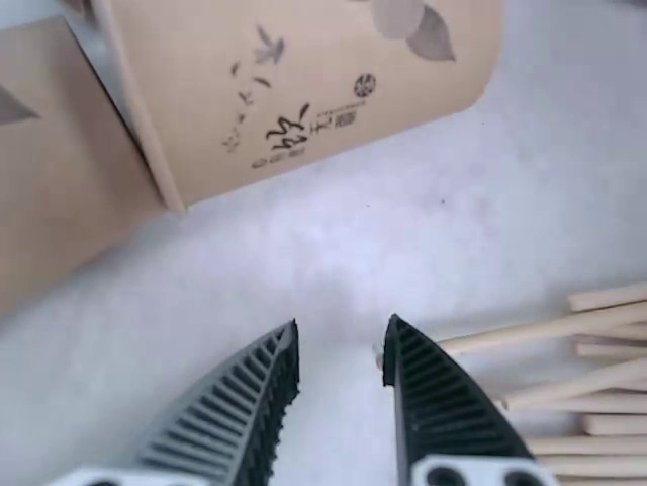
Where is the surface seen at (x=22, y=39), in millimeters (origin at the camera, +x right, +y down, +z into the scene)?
(-56, -38, 88)

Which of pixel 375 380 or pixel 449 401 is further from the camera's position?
pixel 375 380

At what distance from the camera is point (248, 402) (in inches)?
3.65

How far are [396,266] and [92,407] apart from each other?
3.60 inches

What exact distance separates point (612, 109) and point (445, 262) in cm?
6.9

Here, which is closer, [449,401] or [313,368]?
[449,401]

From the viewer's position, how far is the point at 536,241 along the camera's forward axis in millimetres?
134

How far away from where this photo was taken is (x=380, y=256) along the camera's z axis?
0.430ft

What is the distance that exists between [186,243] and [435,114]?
7.4 centimetres

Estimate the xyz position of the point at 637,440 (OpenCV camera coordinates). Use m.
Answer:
(0.085, 0.053, 0.120)

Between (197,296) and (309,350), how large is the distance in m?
0.035

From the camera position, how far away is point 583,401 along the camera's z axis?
0.124m

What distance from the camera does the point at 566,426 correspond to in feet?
0.412

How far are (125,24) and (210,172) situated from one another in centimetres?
2.9

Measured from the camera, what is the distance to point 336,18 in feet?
0.269

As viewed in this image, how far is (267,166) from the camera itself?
9.6 centimetres

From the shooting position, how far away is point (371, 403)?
0.128m

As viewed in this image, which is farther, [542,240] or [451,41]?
[542,240]

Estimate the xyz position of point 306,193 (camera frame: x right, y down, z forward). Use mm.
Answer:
(-2, -12, 131)

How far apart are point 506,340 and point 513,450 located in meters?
0.048

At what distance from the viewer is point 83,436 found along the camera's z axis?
0.406 feet
